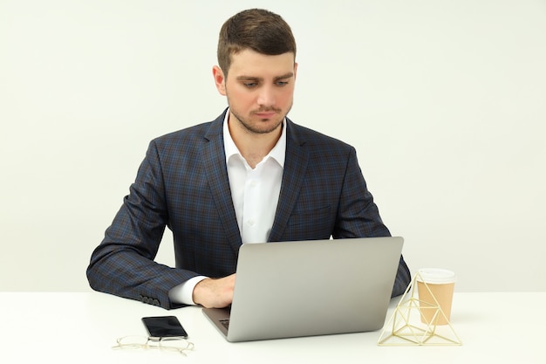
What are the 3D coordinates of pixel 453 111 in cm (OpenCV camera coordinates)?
(97, -38, 410)

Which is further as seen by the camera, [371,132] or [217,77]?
[371,132]

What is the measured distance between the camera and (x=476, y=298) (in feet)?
7.07

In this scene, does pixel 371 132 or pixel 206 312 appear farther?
pixel 371 132

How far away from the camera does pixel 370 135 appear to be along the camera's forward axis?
4.05 m

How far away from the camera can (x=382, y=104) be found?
4.05 metres

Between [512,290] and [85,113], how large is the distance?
2.52 m

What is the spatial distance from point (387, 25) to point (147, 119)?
135cm

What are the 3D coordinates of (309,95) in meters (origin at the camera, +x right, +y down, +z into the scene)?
(0.19, -0.45, 4.00)

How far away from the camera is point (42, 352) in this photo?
162cm

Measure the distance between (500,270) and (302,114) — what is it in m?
1.40

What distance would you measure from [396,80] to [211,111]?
0.99 metres

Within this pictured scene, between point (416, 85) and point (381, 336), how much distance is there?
256 cm

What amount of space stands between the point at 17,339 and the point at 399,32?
2875mm

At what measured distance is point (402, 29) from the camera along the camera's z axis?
403cm

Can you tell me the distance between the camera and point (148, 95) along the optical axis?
391cm

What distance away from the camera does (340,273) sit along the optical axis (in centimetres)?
170

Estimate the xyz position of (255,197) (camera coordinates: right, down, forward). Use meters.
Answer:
(-0.06, 0.05, 2.50)

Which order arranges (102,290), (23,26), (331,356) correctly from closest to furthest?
1. (331,356)
2. (102,290)
3. (23,26)

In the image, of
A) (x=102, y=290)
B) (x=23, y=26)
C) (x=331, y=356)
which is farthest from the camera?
(x=23, y=26)

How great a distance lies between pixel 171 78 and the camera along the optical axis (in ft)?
12.8

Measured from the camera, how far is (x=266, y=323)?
169 cm

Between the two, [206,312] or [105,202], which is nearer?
[206,312]
